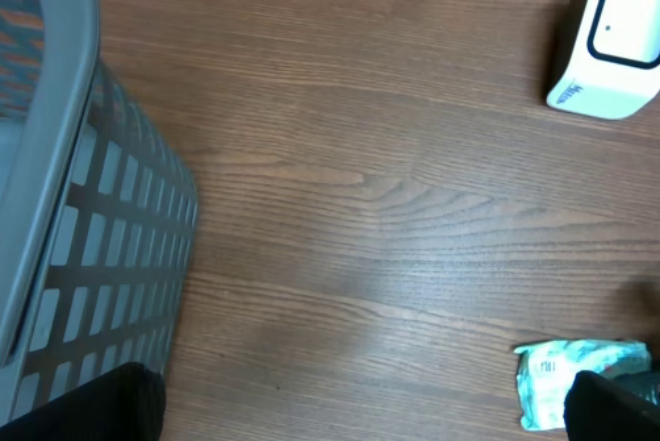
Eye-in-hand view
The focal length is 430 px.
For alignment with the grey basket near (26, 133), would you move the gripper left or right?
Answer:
left
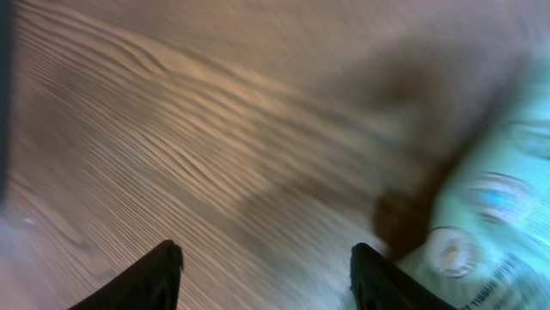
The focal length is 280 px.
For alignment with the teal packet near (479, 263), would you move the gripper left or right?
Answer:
right
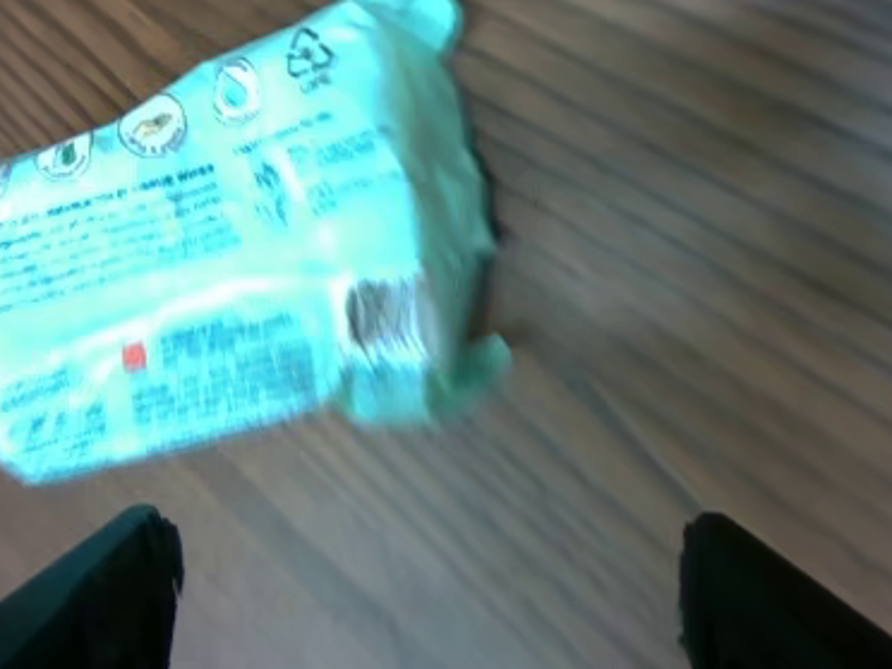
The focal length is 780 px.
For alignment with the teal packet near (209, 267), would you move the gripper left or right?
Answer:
left
